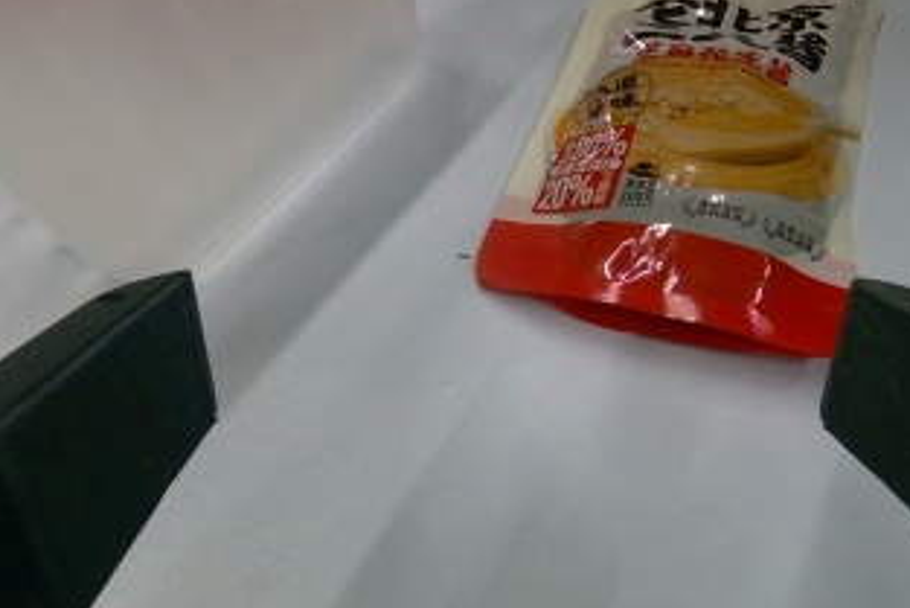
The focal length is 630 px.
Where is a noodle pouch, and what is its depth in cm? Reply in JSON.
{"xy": [673, 216], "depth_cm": 15.3}
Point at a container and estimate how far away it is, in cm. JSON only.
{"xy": [141, 85], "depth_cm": 13.7}
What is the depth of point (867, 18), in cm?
20.2
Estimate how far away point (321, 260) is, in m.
0.18
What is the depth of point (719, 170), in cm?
15.9
